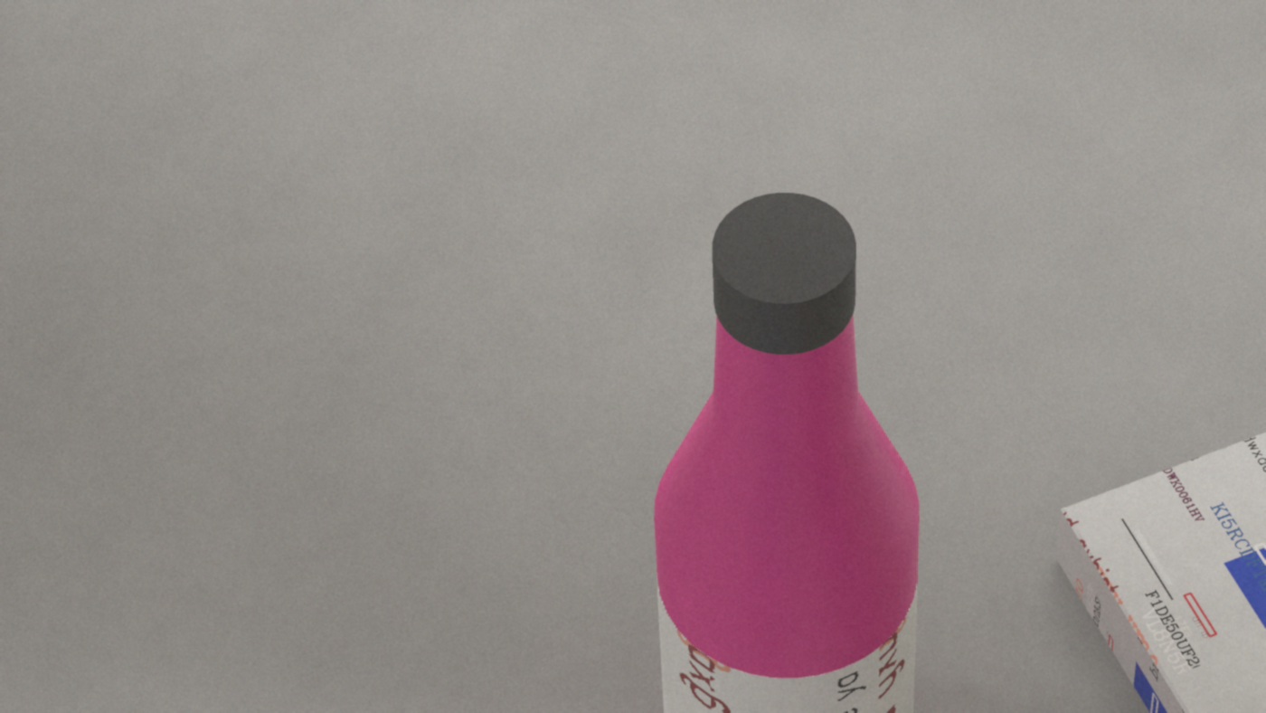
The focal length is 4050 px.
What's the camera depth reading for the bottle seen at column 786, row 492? 87.7 cm
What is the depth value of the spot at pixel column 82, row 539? 108.6 cm
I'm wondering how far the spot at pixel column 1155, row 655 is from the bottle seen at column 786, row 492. 18.2 cm
